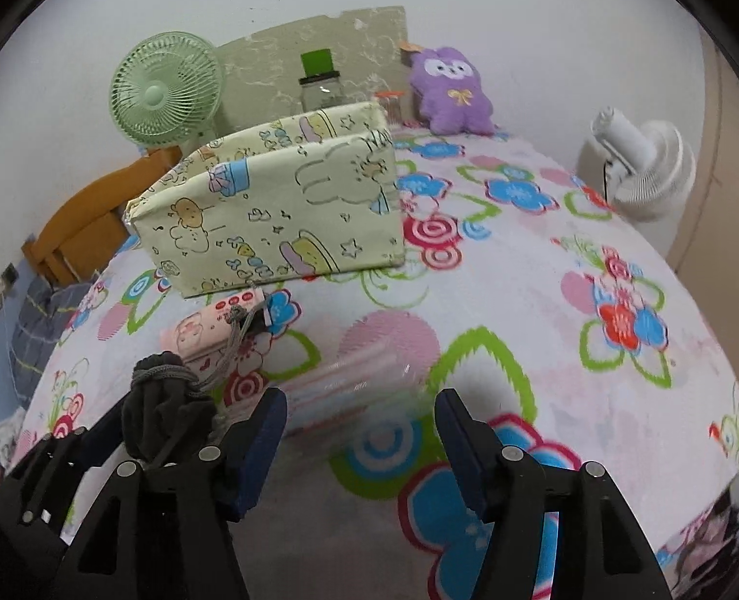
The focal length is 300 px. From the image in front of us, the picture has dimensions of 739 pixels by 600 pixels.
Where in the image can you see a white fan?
[639,165]

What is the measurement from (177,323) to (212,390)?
0.073 m

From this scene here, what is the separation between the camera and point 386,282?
7.92 inches

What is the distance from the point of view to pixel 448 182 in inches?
11.96

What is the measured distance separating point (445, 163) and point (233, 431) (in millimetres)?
372

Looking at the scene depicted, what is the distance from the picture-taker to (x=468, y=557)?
81mm

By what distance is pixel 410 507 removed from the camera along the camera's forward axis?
0.102 m

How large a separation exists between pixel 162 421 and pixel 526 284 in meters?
0.226

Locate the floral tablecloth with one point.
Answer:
(532,286)

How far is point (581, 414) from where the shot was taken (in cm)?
11.5

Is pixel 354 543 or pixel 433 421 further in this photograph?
pixel 433 421

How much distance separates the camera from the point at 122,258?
33.9 cm

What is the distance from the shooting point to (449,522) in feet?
0.310

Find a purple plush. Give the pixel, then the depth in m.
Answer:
(452, 92), 0.414 m

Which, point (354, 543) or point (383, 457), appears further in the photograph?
point (383, 457)

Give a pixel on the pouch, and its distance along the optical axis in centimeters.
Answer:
(167, 402), 11.1 centimeters

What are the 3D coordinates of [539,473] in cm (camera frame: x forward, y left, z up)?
(6.1, -4.6, -4.5)

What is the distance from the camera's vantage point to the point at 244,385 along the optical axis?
0.158 meters

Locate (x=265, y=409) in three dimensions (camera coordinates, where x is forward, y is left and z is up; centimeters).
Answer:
(9.6, 3.7, -3.8)

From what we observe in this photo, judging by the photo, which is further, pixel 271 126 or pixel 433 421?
pixel 271 126

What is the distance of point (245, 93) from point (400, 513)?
0.723 meters
